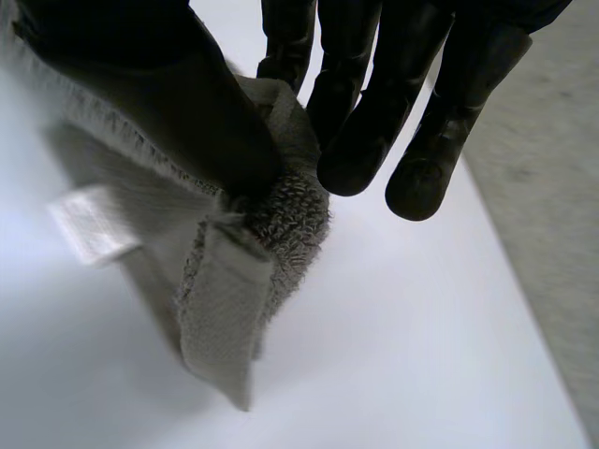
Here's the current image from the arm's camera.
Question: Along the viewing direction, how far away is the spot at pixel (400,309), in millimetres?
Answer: approx. 410 millimeters

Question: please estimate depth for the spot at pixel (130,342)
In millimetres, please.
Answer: approx. 248 millimeters

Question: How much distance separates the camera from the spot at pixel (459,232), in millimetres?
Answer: approx. 550 millimeters

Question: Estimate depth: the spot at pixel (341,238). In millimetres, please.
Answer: approx. 411 millimeters

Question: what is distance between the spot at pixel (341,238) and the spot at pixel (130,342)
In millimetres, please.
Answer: approx. 238 millimeters

